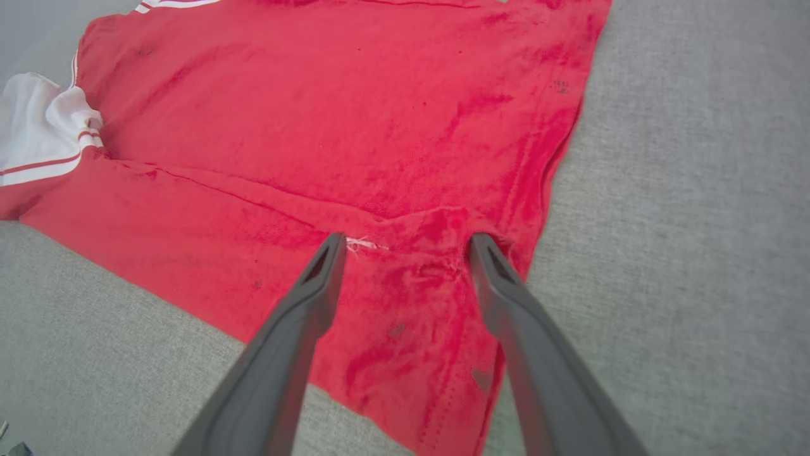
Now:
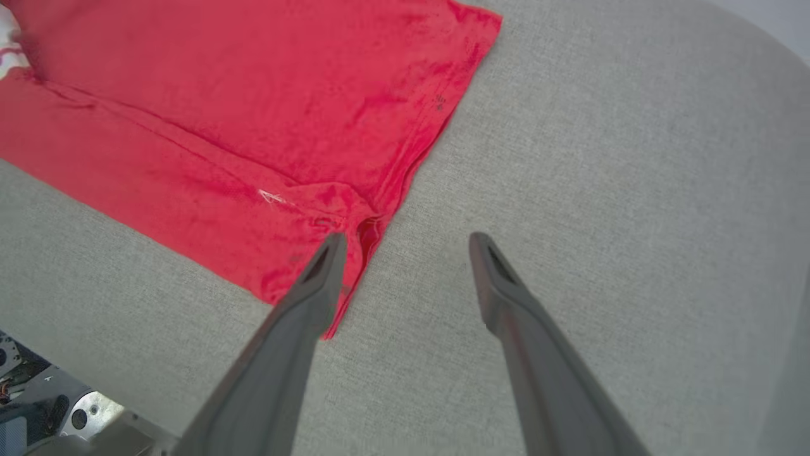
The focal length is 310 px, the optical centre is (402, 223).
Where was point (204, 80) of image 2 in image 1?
[270, 129]
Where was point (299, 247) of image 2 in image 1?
[400, 312]
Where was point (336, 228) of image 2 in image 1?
[454, 277]
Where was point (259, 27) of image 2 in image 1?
[326, 69]
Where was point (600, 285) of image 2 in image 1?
out of view
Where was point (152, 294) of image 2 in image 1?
[197, 403]
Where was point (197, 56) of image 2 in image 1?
[263, 108]
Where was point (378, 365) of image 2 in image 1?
out of view
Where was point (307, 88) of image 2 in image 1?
[385, 112]
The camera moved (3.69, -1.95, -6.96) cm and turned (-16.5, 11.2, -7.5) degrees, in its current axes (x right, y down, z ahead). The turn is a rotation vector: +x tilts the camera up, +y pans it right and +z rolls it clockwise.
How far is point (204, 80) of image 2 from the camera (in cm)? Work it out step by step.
In image 1: (270, 129)
Lens distortion: small
Without the rotation = (270, 129) rotated by (16.5, -11.2, 7.5) degrees = (185, -29)
Shift in y = -29 − 80 = -109 px
Pixels from centre = -29 − 223 = -252 px
Depth = (focal length × move down − pixels from centre × move ahead) / shift = (310 × (-1.95) − (-252) × (-6.96)) / (-109) = (-604.5 − 1753.92) / (-109) = -2358.42 / (-109) = 21.6 cm
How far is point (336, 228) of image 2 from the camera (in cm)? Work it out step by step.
In image 1: (454, 277)
Lens distortion: small
Without the rotation = (454, 277) rotated by (16.5, -11.2, 7.5) degrees = (391, 189)
Shift in x = 391 − 336 = 55 px
Pixels from centre = 391 − 402 = -11 px
Depth = (focal length × move right − pixels from centre × move ahead) / shift = (310 × 3.69 − (-11) × (-6.96)) / 55 = (1143.9 − 76.56) / 55 = 1067.34 / 55 = 19.4 cm
